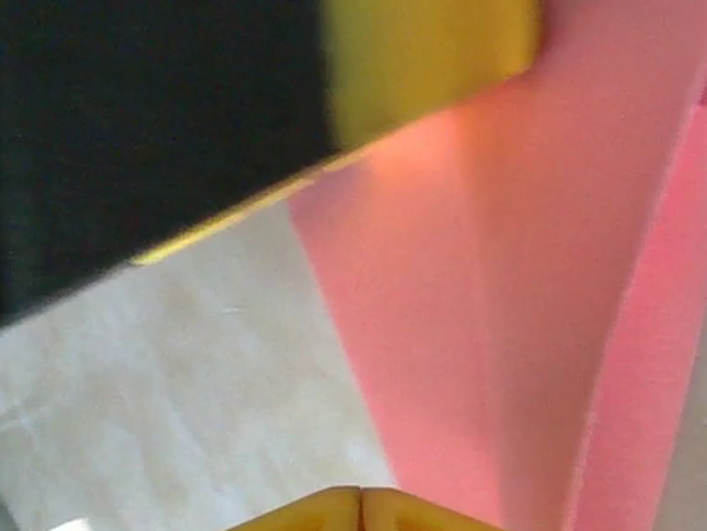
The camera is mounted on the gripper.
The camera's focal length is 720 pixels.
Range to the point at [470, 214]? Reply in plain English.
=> Estimated at 4 inches.
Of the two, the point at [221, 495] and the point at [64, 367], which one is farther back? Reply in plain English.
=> The point at [64, 367] is deeper.
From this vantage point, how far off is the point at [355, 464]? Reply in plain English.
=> About 5 inches from the camera.
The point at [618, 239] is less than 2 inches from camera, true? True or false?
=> False
